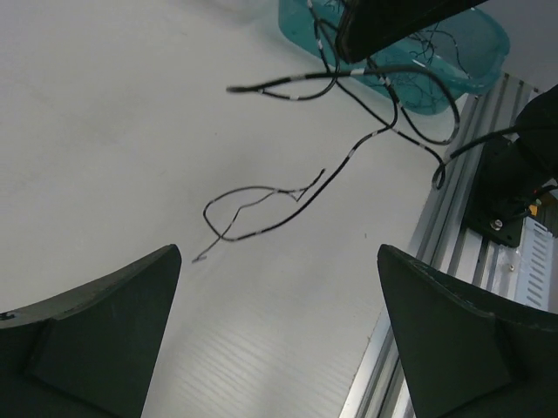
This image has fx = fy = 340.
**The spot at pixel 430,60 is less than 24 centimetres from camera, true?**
no

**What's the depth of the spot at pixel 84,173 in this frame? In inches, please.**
roughly 13.8 inches

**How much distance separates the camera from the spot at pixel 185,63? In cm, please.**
roughly 46.7 centimetres

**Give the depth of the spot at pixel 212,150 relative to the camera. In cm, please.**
roughly 39.6 centimetres

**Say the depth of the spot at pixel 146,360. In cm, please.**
roughly 11.6 centimetres

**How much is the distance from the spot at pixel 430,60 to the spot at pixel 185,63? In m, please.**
roughly 0.421 metres

